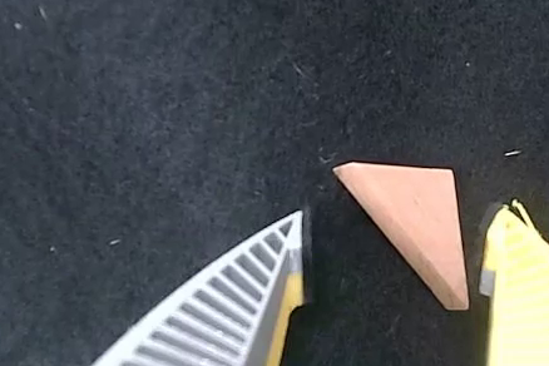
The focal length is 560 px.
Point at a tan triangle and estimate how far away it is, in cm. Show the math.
Position in the image: (418, 212)
Edge pixels: (392, 245), (455, 193)
Size in the image = √((455 − 392)² + (245 − 193)²) = 82 px
Actual size ≈ 2.3 cm
Depth = focal length × actual size ÷ size in the image = 560 × 2.3 ÷ 82 = 15.7 cm
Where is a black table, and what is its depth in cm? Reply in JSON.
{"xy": [138, 0], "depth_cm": 16.6}
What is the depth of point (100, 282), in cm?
16.0
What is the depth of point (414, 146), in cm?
16.3
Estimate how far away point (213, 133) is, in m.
0.163
